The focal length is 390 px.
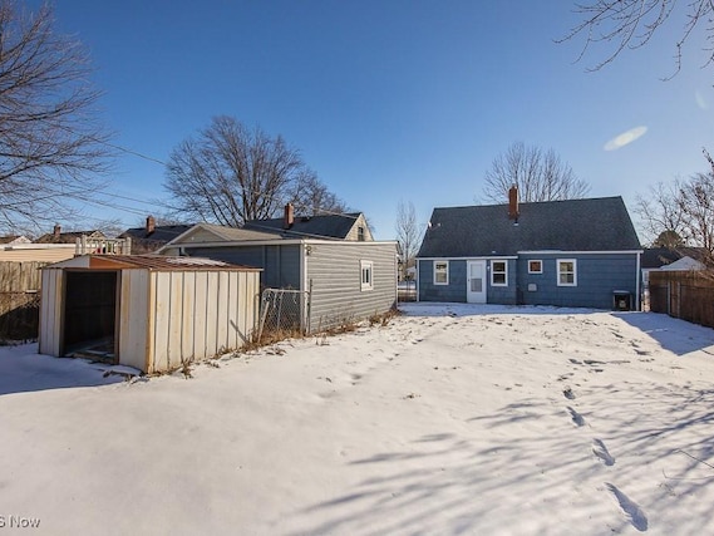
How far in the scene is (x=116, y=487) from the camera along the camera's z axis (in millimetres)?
3006

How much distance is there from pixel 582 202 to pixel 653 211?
318cm

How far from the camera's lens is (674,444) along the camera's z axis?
384 centimetres

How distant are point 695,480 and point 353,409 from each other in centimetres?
330

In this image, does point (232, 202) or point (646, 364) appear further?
point (232, 202)

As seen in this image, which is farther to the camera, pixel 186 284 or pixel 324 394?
pixel 186 284

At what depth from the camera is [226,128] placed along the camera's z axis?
3468cm

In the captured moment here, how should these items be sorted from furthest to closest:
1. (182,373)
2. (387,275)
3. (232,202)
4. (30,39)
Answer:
(232,202)
(387,275)
(30,39)
(182,373)

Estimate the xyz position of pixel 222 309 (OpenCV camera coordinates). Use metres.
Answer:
(-2.70, 0.84, 7.89)

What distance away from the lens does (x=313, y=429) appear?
13.4 feet

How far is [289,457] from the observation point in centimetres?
346

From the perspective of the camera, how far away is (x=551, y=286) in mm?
17513

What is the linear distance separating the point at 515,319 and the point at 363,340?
6.70m

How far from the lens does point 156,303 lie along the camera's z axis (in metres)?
6.44

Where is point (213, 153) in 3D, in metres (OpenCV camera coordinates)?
(-12.55, -10.04, 34.38)

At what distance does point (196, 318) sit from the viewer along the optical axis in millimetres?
7231

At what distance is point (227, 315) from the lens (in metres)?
8.02

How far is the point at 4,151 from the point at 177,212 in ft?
96.1

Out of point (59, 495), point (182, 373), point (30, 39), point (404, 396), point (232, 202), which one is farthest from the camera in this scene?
point (232, 202)

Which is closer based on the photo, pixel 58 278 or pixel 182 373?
pixel 182 373

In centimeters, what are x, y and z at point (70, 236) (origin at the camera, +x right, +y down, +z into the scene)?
(-2060, -226, 2859)

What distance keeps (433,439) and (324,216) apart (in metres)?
25.7

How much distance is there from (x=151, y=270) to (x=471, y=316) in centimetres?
1085
